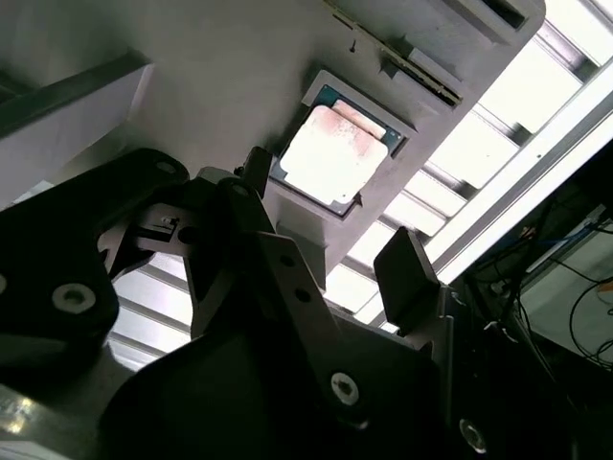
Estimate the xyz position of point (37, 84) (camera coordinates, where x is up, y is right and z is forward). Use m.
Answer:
(0.070, -0.132, 0.185)

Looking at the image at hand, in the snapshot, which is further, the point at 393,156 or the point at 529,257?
the point at 529,257

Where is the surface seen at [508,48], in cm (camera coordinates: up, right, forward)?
(8.2, 9.3, 17.1)

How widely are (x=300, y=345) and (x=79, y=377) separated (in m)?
0.037

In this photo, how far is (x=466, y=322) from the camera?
10.8cm

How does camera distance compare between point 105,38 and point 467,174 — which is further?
point 467,174

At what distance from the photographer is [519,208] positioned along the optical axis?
0.226 meters

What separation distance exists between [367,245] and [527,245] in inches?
41.64

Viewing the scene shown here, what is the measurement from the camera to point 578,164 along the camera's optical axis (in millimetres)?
209

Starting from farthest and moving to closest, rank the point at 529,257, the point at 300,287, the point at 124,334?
the point at 529,257 → the point at 124,334 → the point at 300,287

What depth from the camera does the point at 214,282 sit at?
0.104m

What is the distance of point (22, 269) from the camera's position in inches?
2.47

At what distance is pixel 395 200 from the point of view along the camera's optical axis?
0.225m

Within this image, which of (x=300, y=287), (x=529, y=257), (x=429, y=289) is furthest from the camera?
(x=529, y=257)

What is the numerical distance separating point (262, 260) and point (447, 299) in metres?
0.064

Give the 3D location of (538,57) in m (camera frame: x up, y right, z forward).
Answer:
(0.081, 0.112, 0.180)

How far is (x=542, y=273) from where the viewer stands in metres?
1.139

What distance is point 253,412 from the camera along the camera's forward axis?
0.206 ft

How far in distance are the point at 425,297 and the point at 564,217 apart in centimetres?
123.0

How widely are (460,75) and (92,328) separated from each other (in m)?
0.182

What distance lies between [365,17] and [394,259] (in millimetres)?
107

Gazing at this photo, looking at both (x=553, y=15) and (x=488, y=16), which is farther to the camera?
(x=553, y=15)

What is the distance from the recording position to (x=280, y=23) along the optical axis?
0.168 metres
